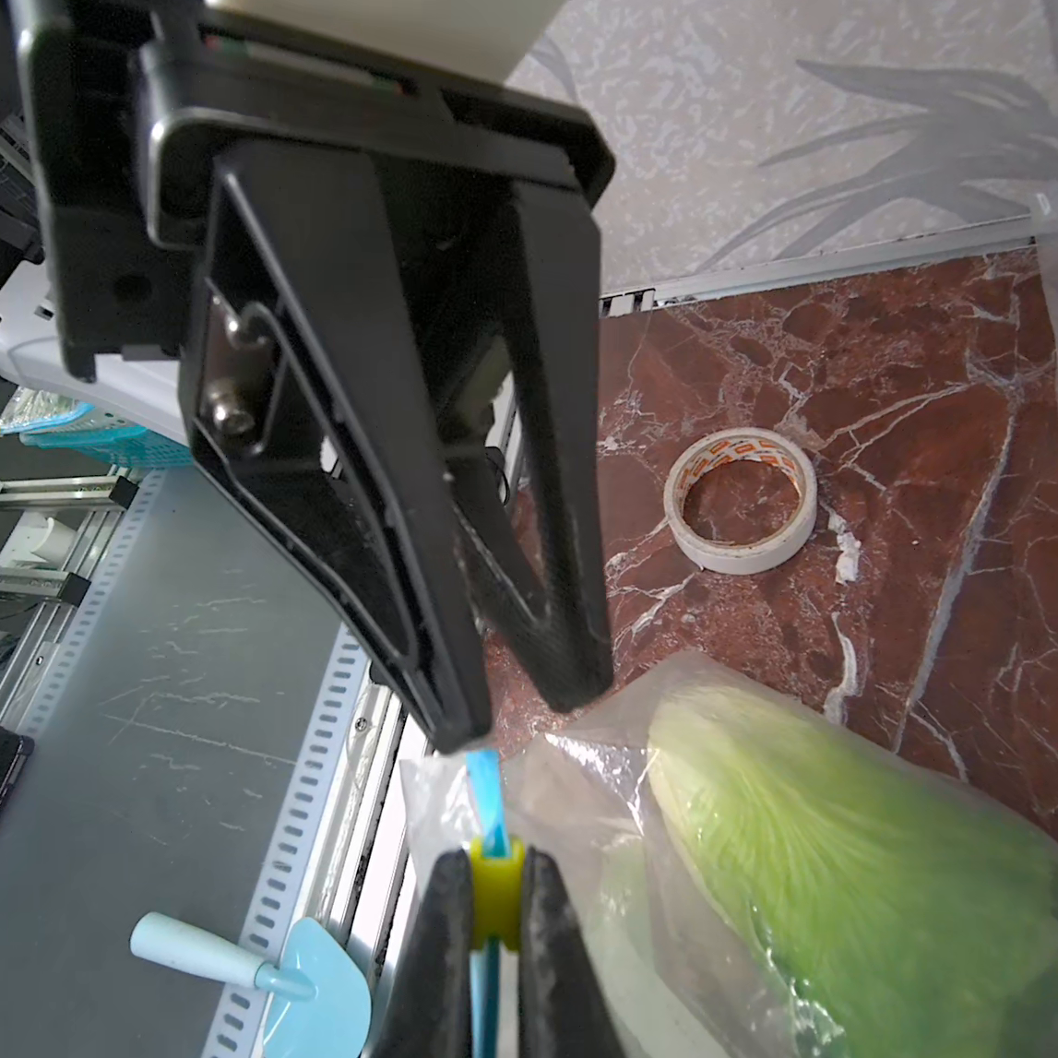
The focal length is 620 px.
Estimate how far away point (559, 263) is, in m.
0.108
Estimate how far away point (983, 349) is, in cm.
40.4
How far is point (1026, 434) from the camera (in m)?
0.370
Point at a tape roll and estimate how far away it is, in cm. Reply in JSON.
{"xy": [734, 445], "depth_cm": 43.1}
